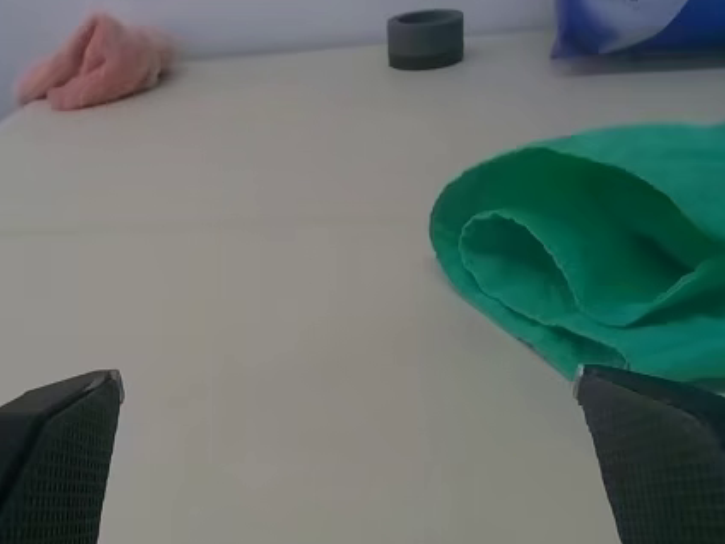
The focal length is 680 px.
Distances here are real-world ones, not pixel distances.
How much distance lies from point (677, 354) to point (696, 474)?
0.485 feet

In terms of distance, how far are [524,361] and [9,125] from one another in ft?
1.652

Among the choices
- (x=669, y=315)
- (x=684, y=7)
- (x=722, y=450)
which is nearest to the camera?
(x=722, y=450)

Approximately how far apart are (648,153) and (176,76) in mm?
495

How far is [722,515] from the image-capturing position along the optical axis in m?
0.070

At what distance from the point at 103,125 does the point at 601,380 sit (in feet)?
1.655

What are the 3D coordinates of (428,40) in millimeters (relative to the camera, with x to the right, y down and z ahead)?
(49, -180, 550)

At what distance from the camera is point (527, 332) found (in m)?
0.236

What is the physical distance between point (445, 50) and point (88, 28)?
300 millimetres

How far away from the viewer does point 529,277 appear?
25.7cm

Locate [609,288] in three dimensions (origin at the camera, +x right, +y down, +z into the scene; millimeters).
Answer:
(83, 6, 239)

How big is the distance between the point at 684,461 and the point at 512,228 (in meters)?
0.188

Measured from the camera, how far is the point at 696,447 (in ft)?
0.243

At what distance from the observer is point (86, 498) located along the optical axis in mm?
81

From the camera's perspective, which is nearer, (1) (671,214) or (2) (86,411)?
(2) (86,411)

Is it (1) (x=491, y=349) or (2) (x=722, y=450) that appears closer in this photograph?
(2) (x=722, y=450)

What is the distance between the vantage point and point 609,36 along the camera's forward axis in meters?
0.485

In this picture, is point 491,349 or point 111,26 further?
point 111,26

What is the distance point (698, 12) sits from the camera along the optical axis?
47.0 cm

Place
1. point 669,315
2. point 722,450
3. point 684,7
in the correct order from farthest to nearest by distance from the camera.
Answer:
point 684,7 → point 669,315 → point 722,450

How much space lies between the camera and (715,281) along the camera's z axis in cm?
22.5

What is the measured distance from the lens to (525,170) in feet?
0.803

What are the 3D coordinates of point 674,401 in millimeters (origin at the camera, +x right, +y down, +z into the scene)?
(36, 15, 81)
